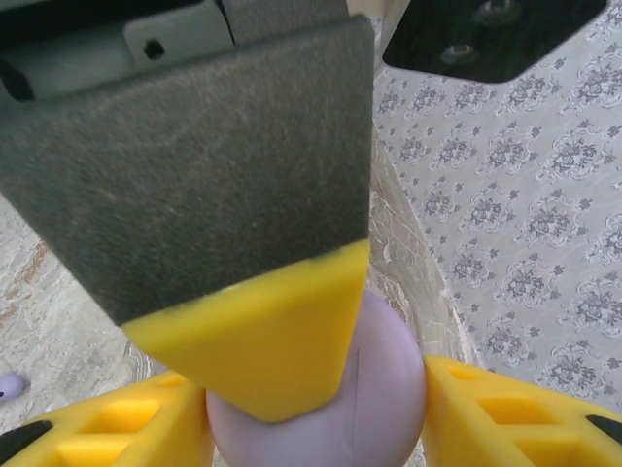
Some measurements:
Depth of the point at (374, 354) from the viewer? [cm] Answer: Approximately 7.8cm.
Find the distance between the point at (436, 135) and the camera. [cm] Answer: About 63.4cm.
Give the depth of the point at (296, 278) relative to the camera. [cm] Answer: 5.9cm, roughly.
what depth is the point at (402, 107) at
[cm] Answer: The depth is 69.6cm.
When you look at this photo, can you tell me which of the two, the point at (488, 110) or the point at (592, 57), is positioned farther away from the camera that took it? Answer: The point at (488, 110) is the more distant one.
